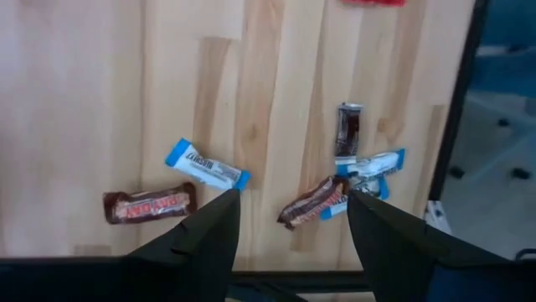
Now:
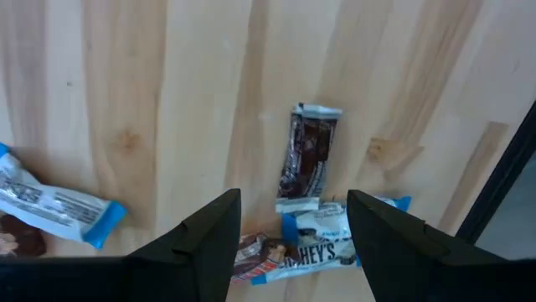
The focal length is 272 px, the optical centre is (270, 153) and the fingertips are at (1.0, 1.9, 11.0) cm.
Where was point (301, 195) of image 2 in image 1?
[347, 154]
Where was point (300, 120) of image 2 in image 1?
[343, 110]
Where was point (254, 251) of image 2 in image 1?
[327, 187]
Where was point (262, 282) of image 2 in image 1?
[329, 216]
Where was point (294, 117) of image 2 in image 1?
[340, 110]
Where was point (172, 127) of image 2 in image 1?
[277, 123]
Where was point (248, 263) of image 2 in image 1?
[325, 195]
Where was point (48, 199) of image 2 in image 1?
[215, 167]
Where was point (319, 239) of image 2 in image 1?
[360, 178]
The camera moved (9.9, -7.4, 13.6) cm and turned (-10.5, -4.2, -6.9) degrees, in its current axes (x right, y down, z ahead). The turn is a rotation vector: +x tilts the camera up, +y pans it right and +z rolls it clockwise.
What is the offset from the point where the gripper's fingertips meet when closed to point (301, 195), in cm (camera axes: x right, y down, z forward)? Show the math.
In image 1: (347, 154)
Lens distortion: small
Without the rotation = (347, 154) rotated by (10.5, 4.2, 6.9) degrees = (373, 114)
Disparity in y = 114 - 195 = -81 px
Pixels from centre = 114 - 153 = -39 px
Depth = (focal length × move down - pixels from centre × move ahead) / disparity = (272 × (-7.4) - (-39) × 13.6) / (-81) = (-2012.8 - (-530.4)) / (-81) = -1482.4 / (-81) = 18.3 cm
Right of the camera = (x - centre x) × depth / focal length = (301 - 270) × 18.3 / 272 = 2.1 cm
Down from the camera = (y - centre y) × depth / focal length = (195 - 153) × 18.3 / 272 = 2.8 cm
From the fingertips = (right, down, depth) - fingertips = (2.1, 2.8, 18.3) - (1.0, 1.9, 11.0) = (1.1, 0.9, 7.3) cm
Between the fingers? no
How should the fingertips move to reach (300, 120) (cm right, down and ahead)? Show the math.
In image 1: (343, 110)
Lens distortion: small
Without the rotation = (343, 110) rotated by (10.5, 4.2, 6.9) degrees = (377, 66)
Disparity in x = 377 - 300 = 77 px
Pixels from centre = 377 - 270 = 107 px
Depth = (focal length × move right - pixels from centre × move ahead) / disparity = (272 × 9.9 - 107 × 13.6) / 77 = (2692.8 - 1455.2) / 77 = 1237.6 / 77 = 16.1 cm
Right of the camera = (x - centre x) × depth / focal length = (300 - 270) × 16.1 / 272 = 1.8 cm
Down from the camera = (y - centre y) × depth / focal length = (120 - 153) × 16.1 / 272 = -2.0 cm
From the fingertips = (right, down, depth) - fingertips = (1.8, -2.0, 16.1) - (1.0, 1.9, 11.0) = (0.8, -3.9, 5.1) cm
Between the fingers? no
